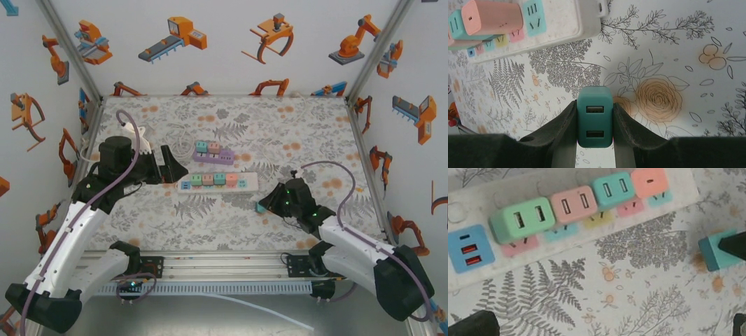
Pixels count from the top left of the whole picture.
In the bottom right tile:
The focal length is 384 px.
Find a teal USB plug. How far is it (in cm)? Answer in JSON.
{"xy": [721, 250], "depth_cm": 44.5}
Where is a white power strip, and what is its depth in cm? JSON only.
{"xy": [468, 213], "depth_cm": 31.6}
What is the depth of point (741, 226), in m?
0.532
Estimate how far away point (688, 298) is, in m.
0.474
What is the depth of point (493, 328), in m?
0.145
